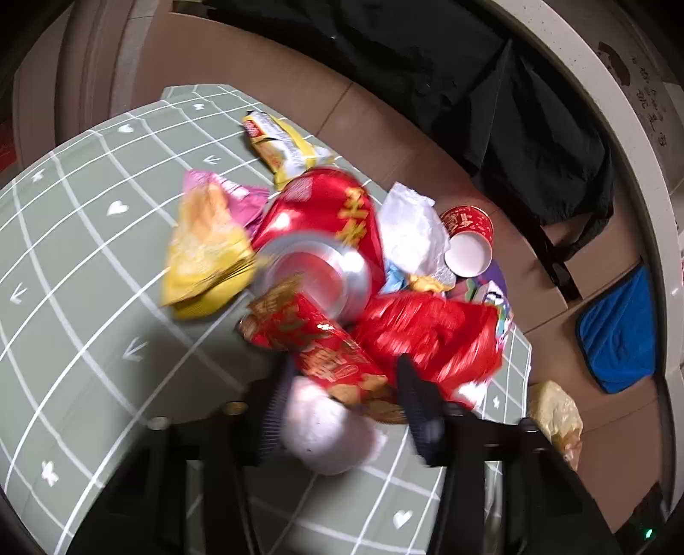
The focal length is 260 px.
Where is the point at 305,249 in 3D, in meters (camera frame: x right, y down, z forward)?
(-0.019, -0.019, 0.128)

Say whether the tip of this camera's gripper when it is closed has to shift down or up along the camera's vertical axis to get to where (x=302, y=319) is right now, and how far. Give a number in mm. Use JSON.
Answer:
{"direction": "up", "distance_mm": 22}

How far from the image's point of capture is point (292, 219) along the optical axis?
164 mm

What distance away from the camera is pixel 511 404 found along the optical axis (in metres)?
0.252

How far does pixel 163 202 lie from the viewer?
14.9 centimetres

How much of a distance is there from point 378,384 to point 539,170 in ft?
0.942

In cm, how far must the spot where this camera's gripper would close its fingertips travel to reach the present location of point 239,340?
6.0

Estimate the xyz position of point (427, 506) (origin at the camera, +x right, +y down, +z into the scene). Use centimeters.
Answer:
(6.2, 16.1, 13.6)

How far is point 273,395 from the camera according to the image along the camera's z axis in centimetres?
8.3

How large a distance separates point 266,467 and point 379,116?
341 mm

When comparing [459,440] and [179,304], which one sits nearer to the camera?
[459,440]

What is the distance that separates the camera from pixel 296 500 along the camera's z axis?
0.347 ft

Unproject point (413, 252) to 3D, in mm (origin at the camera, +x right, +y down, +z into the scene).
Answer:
(53, -28, 194)

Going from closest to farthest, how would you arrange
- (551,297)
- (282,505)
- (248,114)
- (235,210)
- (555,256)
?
(282,505) → (235,210) → (248,114) → (555,256) → (551,297)

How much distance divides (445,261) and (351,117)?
20.5cm

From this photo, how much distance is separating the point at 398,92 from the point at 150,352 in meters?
0.313

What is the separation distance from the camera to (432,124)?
0.230m

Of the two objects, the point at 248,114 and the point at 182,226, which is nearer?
the point at 182,226

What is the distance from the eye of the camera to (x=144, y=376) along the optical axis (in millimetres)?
98

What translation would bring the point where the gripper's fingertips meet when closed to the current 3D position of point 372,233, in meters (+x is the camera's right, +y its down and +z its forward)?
(0.019, -0.070, 0.036)

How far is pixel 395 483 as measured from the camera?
0.450 feet

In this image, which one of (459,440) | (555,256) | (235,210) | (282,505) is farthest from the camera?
(555,256)

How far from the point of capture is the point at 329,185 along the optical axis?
6.52 inches

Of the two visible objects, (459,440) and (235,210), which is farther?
(235,210)

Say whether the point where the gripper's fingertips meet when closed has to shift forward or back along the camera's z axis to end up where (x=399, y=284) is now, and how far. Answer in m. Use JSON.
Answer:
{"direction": "forward", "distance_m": 0.073}

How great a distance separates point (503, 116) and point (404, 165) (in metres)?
0.137

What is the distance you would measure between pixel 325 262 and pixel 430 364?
0.072 meters
